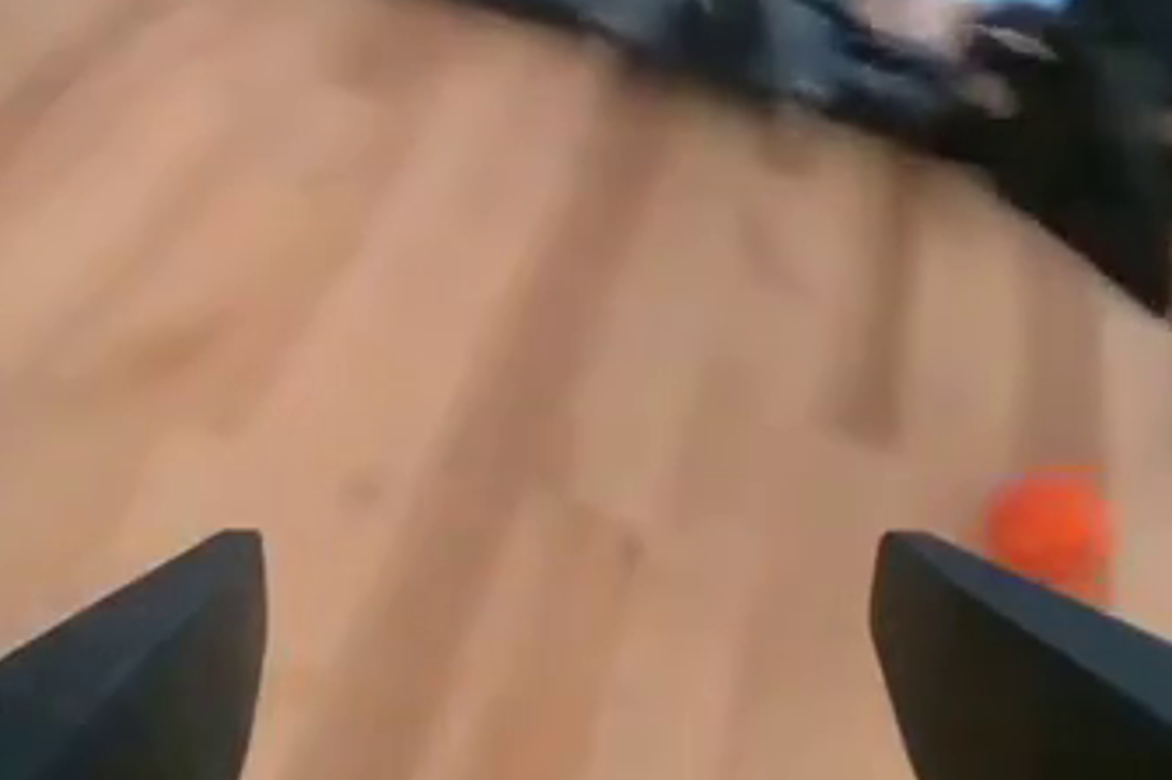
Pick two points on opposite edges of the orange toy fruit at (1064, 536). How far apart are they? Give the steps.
Physical span ≈ 4.6 cm
Opposite edges: (988, 536), (1110, 536)
Span in the image = 1110 - 988 = 122 px
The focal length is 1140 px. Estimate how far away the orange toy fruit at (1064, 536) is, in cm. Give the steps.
Distance = focal length · physical span / span in the image = 1140 · 4.6 / 122 = 43.0 cm
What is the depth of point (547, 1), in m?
0.632
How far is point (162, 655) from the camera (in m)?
0.077
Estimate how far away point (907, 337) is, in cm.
52.3
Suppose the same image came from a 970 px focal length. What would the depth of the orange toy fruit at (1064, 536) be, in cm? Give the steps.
Distance = focal length · physical span / span in the image = 970 · 4.6 / 122 = 36.6 cm
